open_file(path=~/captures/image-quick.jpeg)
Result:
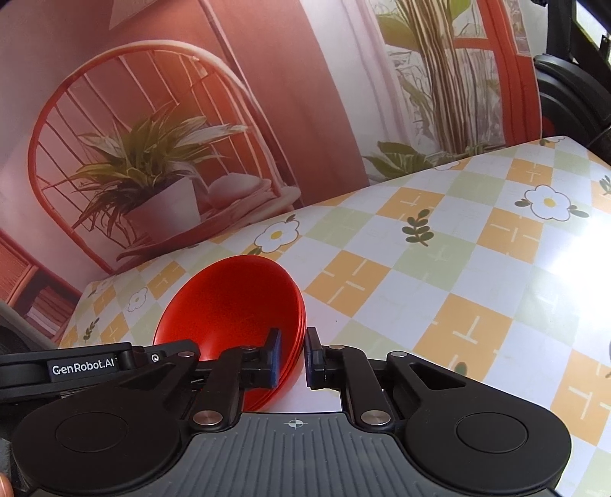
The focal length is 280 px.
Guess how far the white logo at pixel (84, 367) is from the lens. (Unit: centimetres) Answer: Around 10.2 cm.
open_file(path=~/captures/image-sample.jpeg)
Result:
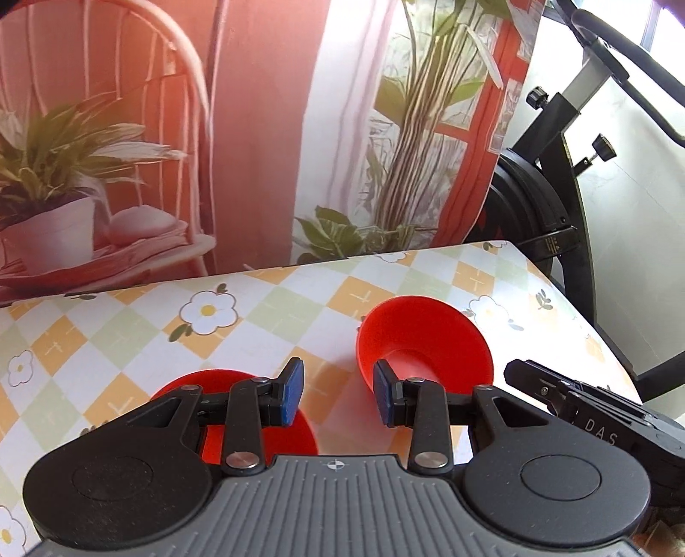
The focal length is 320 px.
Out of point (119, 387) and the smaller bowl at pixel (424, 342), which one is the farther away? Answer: The smaller bowl at pixel (424, 342).
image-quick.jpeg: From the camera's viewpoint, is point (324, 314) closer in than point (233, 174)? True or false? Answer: True.
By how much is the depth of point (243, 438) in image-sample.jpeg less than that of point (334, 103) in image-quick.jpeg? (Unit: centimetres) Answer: 29.4 cm.
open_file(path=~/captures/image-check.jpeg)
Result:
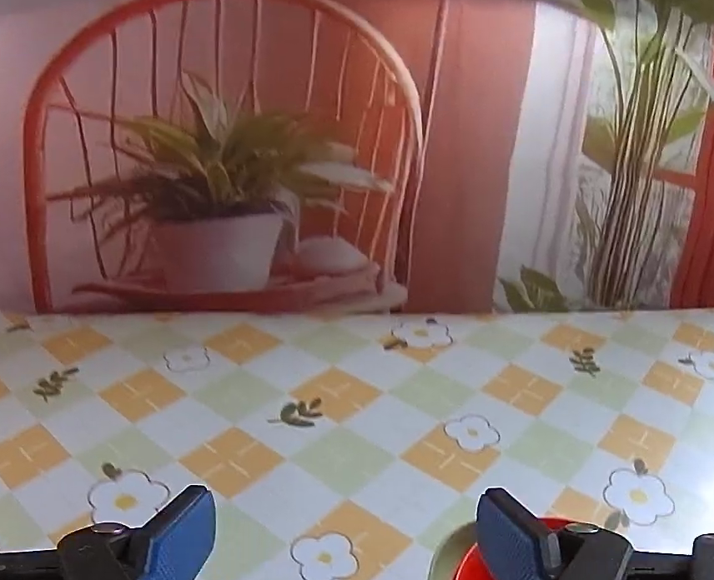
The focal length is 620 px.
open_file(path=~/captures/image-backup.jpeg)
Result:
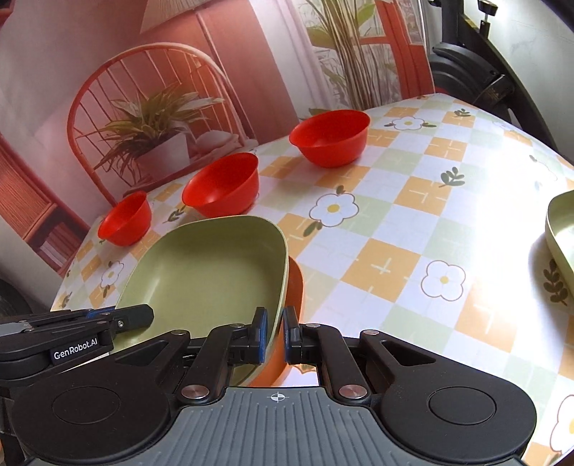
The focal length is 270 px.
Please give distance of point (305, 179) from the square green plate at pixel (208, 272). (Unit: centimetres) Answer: Around 21.8 cm.
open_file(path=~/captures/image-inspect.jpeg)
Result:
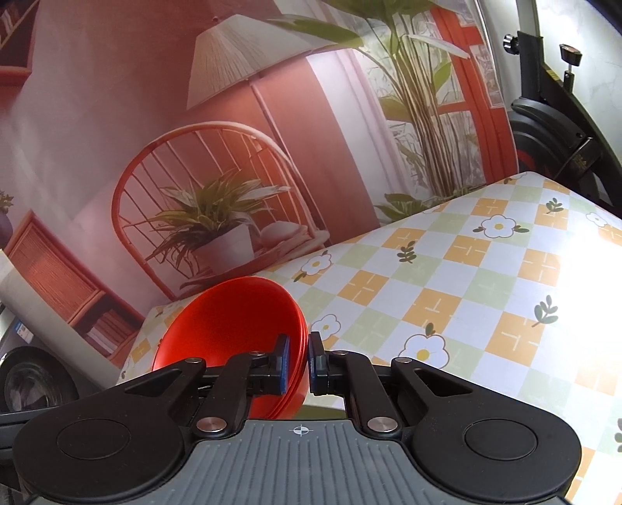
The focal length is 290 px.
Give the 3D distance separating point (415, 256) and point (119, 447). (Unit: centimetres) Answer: Around 41.8 cm.
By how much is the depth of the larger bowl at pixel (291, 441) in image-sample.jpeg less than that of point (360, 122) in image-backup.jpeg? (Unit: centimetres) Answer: 15.7 cm.
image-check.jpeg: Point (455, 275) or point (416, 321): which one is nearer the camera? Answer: Point (416, 321).
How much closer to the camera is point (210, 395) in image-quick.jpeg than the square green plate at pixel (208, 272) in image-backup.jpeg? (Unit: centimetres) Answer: 13.9 cm.
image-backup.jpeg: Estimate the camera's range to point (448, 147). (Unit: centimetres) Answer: Around 30.1 cm.
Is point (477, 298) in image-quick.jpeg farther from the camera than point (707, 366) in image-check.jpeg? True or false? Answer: False.
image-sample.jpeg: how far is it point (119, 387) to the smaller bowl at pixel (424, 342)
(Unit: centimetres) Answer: Around 27.6 cm.
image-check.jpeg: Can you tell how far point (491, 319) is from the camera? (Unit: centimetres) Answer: Around 63.5 cm.
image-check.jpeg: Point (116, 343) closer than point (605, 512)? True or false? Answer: False.
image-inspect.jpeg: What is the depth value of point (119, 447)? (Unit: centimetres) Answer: Around 4.2 cm.
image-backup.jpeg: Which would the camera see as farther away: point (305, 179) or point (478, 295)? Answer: Point (305, 179).
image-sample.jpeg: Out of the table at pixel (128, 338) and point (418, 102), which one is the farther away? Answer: Point (418, 102).
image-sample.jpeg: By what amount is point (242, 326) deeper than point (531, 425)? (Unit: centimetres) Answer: Around 21.7 cm.
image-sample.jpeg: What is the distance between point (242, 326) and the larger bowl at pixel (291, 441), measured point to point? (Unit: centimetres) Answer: Around 13.3 cm.
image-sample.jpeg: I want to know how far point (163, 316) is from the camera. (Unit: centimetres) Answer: Around 27.6 cm.
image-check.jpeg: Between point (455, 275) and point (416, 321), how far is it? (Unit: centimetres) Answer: Around 15.9 cm.
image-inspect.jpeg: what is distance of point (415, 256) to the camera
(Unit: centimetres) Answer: Around 40.1 cm.
